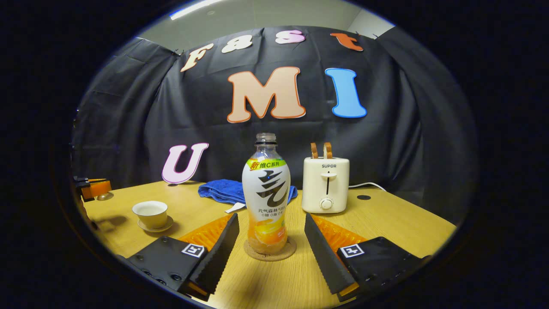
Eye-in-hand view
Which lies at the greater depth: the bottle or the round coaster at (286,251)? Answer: Farther: the round coaster
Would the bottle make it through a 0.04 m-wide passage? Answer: No
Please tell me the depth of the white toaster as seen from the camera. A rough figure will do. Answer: Around 0.35 m.
